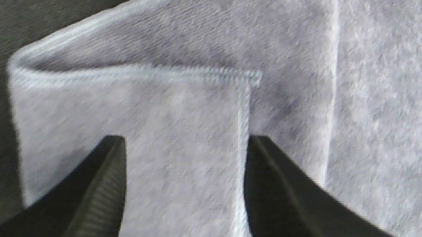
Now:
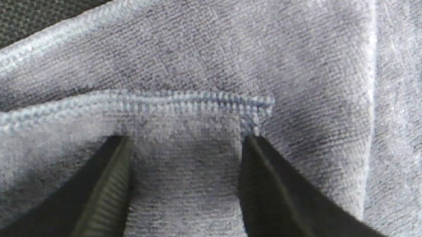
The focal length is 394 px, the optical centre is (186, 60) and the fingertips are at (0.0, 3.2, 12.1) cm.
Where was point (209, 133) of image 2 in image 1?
[212, 98]
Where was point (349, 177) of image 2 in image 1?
[315, 130]
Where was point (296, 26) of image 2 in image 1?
[279, 17]
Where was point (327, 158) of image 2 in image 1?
[299, 117]
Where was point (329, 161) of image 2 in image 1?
[300, 119]
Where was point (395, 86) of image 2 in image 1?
[359, 67]
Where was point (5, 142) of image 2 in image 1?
[59, 96]
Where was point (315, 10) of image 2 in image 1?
[293, 5]
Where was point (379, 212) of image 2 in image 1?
[344, 167]
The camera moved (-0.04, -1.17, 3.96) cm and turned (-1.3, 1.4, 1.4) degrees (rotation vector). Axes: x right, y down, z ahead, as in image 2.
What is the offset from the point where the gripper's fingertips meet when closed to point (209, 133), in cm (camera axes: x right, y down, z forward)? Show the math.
In image 1: (212, 98)
Lens distortion: small
Corrected for the turn = (212, 98) rotated by (1.3, -1.4, -1.4) degrees = (203, 88)
Shift in y = 88 - 133 = -45 px
Pixels from centre = 88 - 60 = 28 px
Depth = (focal length * move down - pixels from centre * move ahead) / shift = (394 * (-1.17) - 28 * 3.96) / (-45) = (-460.98 - 110.88) / (-45) = -571.86 / (-45) = 12.7 cm
Right of the camera = (x - centre x) * depth / focal length = (209 - 186) * 12.7 / 394 = 0.7 cm
Down from the camera = (y - centre y) * depth / focal length = (133 - 60) * 12.7 / 394 = 2.4 cm
From the fingertips = (right, down, depth) - fingertips = (0.7, 2.4, 12.7) - (0.0, 3.2, 12.1) = (0.7, -0.8, 0.6) cm
Would closing now pinch that exact spot? maybe
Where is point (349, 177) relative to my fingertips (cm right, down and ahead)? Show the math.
In image 1: (315, 130)
Lens distortion: small
Corrected for the turn = (315, 130) rotated by (1.3, -1.4, -1.4) degrees = (306, 117)
Shift in y = 117 - 177 = -60 px
Pixels from centre = 117 - 60 = 57 px
Depth = (focal length * move down - pixels from centre * move ahead) / shift = (394 * (-1.17) - 57 * 3.96) / (-60) = (-460.98 - 225.72) / (-60) = -686.7 / (-60) = 11.4 cm
Right of the camera = (x - centre x) * depth / focal length = (349 - 186) * 11.4 / 394 = 4.7 cm
Down from the camera = (y - centre y) * depth / focal length = (177 - 60) * 11.4 / 394 = 3.4 cm
From the fingertips = (right, down, depth) - fingertips = (4.7, 3.4, 11.4) - (0.0, 3.2, 12.1) = (4.7, 0.2, -0.7) cm
Would closing now pinch that exact spot? maybe
